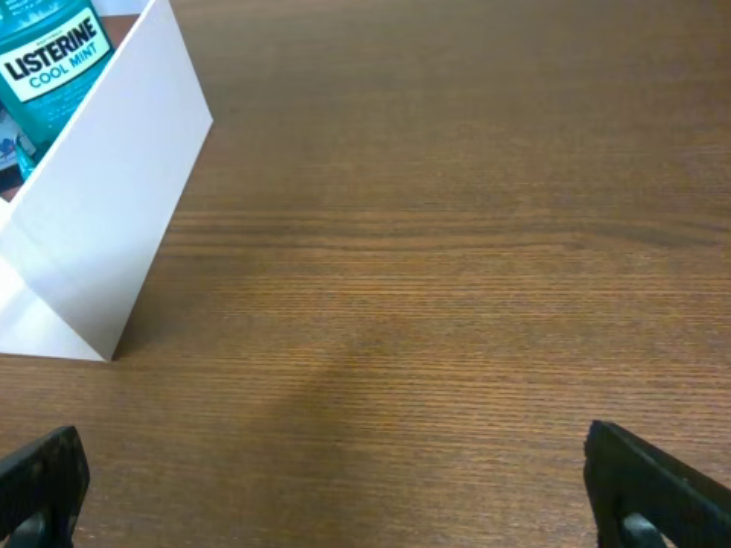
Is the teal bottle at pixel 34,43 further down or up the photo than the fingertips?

Up.

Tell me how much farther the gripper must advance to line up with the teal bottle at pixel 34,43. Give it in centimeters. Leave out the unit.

19.7

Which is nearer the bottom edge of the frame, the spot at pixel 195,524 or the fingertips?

The spot at pixel 195,524.

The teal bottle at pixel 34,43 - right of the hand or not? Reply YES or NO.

NO.

